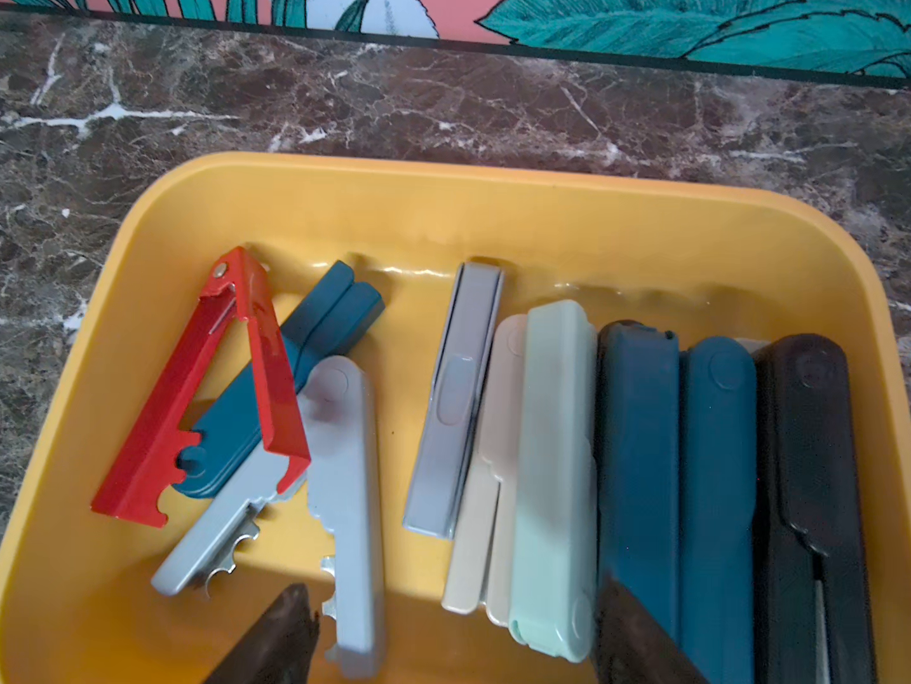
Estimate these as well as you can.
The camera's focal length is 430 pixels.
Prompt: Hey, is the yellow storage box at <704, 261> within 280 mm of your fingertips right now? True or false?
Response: True

